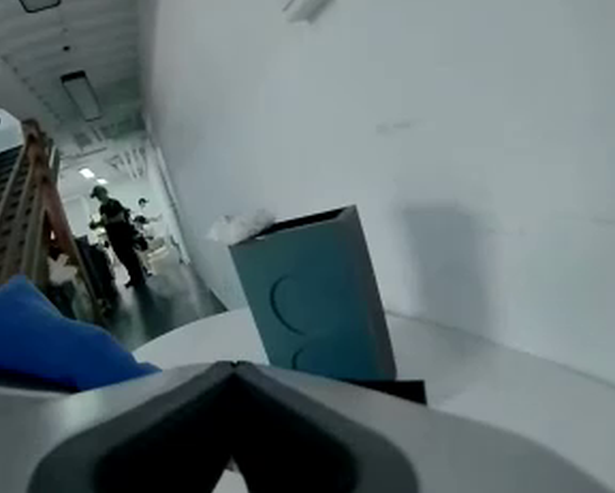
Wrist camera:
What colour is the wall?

The wall is white.

Which one is more in the foreground, the surface at (x=393, y=101) or the surface at (x=218, y=306)?

surface at (x=393, y=101)

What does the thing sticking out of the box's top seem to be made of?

Thin, soft tissue paper.

how far away is the spot at (x=37, y=340) from the camera in this shot
I need it in centimetres. Just the number.

13

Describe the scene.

A teal box with white tissue at its opening stands on a pale, rounded table beside a plain wall, with a dark gripper in the foreground. Something bright blue is at the left edge. In the background, people stand in a long room with ceiling lights.

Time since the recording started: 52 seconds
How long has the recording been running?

52 seconds.

